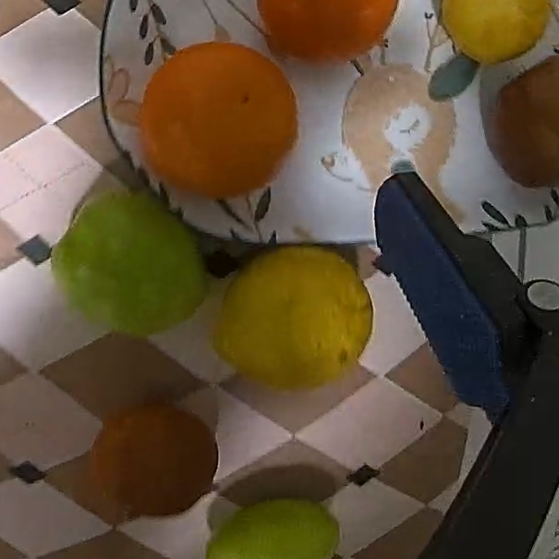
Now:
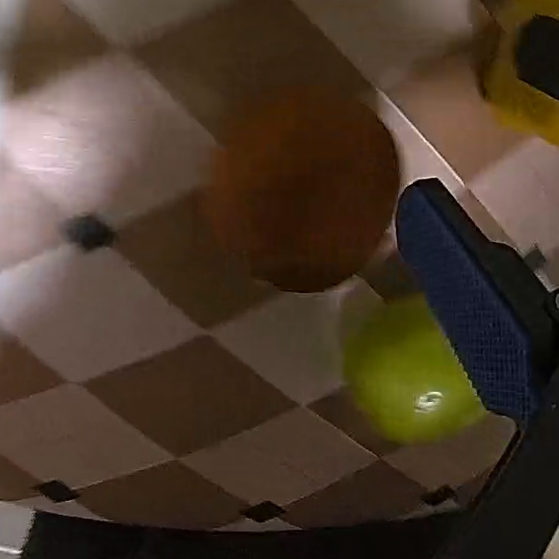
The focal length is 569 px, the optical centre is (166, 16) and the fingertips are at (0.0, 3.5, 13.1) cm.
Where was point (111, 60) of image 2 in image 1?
[28, 378]
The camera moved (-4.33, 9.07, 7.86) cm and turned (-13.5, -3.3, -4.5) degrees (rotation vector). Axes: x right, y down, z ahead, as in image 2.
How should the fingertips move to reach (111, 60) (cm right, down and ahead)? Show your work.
Match in image 1: (28, 378)
Lens distortion: too large to triangulate
Depth by eye ≈ 17.1 cm
Right of the camera = (x - centre x) * depth / focal length = (111 - 166) * 17.1 / 569 = -1.7 cm
Down from the camera = (y - centre y) * depth / focal length = (60 - 16) * 17.1 / 569 = 1.3 cm
Offset = (right, down, depth) - fingertips = (-1.7, 1.3, 17.1) - (0.0, 3.5, 13.1) = (-1.7, -2.2, 4.0) cm
Between the fingers? no
